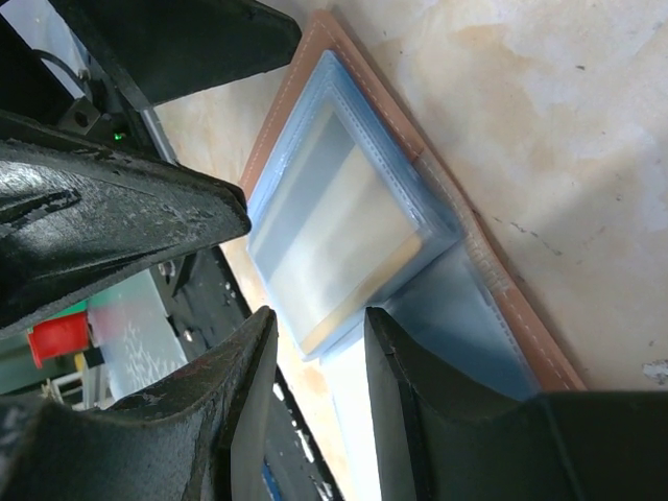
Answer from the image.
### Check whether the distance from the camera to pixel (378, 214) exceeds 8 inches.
No

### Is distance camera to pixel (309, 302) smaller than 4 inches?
No

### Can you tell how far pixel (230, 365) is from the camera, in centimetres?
About 9.3 centimetres

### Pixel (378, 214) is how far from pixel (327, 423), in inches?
About 4.7 inches

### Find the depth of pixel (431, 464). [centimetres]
About 5.8 centimetres

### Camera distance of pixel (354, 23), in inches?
About 5.3 inches

